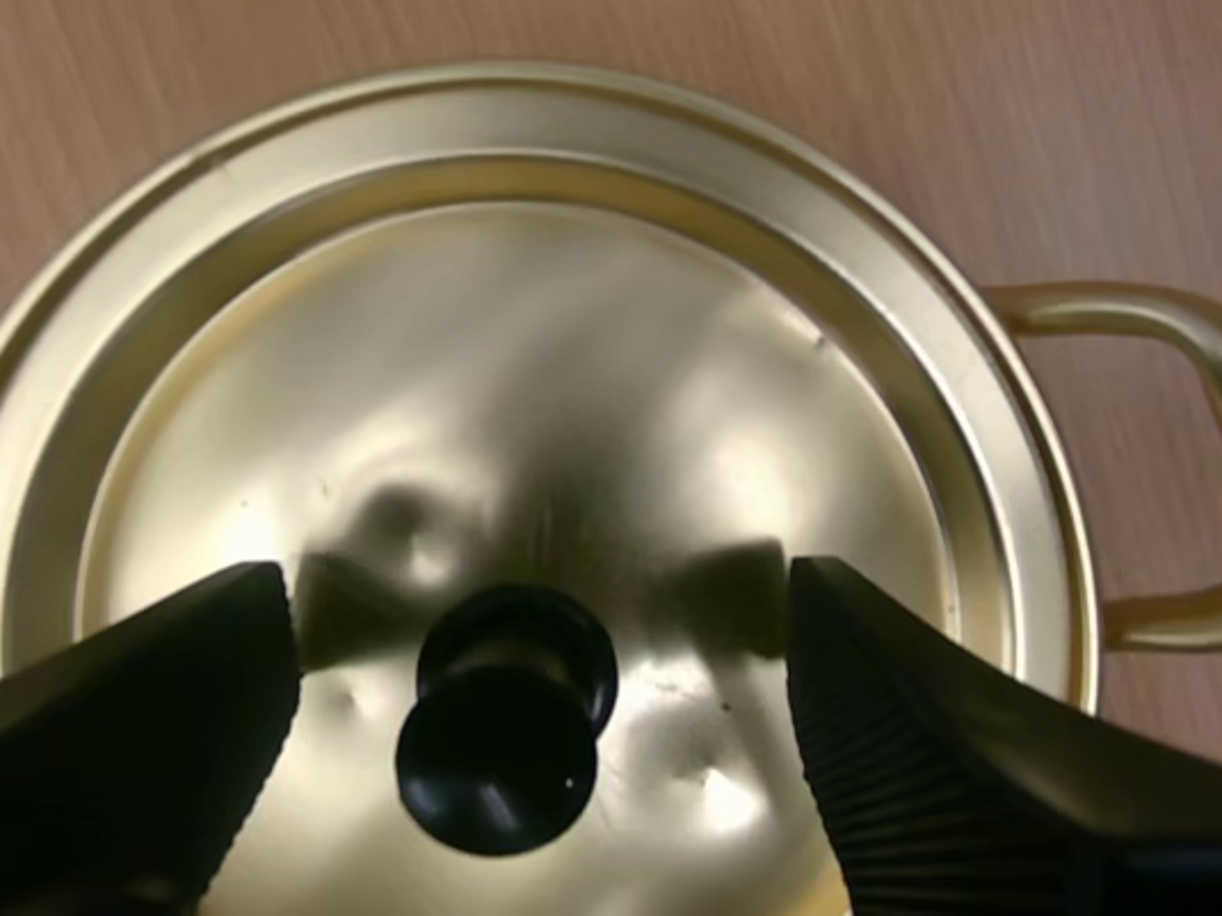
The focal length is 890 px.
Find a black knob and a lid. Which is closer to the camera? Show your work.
Black knob: pixel (515, 675), depth ≈ 10.1 cm
Lid: pixel (453, 332), depth ≈ 13.7 cm
Compare the depths: 10.1 < 13.7
Closer to the camera: black knob
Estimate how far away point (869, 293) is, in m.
0.128
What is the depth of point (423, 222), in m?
0.136
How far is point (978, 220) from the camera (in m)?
0.198
